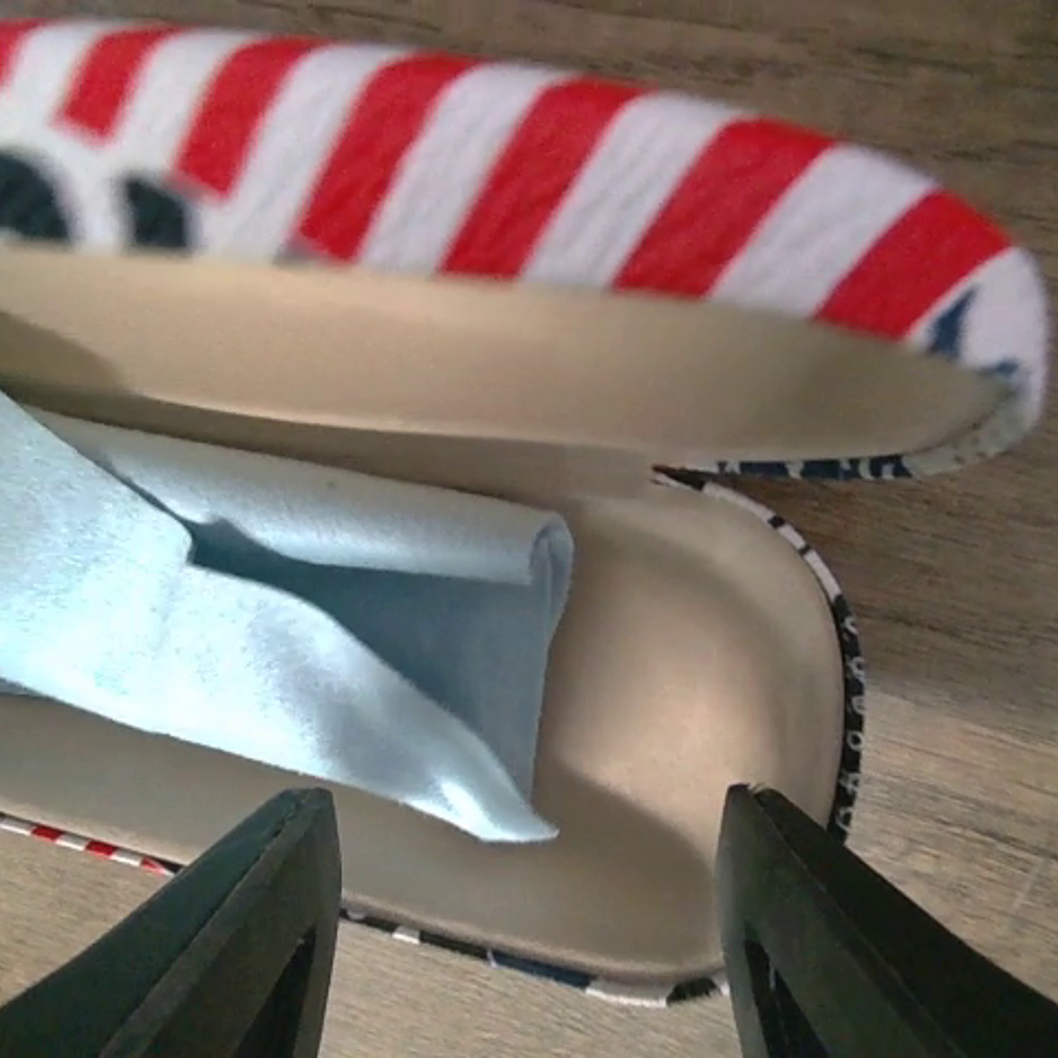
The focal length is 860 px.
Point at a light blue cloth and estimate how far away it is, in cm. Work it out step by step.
Pixel: (338, 627)
Endpoints: (144, 728), (217, 448)
Apparent size = sqrt((217 - 144)^2 + (728 - 448)^2) = 289 px
Actual size: about 3.5 cm
Distance = focal length * actual size / apparent size = 860 * 3.5 / 289 = 10.4 cm
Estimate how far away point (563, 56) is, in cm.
9.4
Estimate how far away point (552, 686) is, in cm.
11.4
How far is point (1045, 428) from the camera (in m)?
0.094
